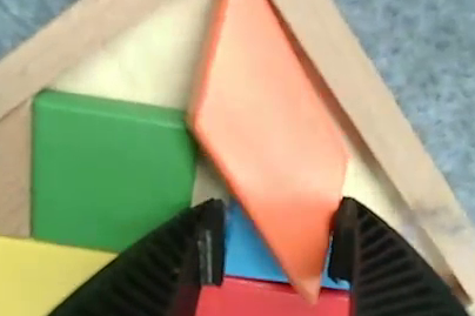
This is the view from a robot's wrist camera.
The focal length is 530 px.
Looking at the picture, what's the actual width of the green square at (108, 170) (centimetres)? Roughly is fine.
~3 cm
I'd like the distance from the camera to the orange parallelogram at (262, 128). (Unit: centimetres) Roughly is fine.
~11 cm
So how far is the green square at (108, 170) from the square wooden tray at (358, 81) (centimetres)? Roughly is fine.
~6 cm
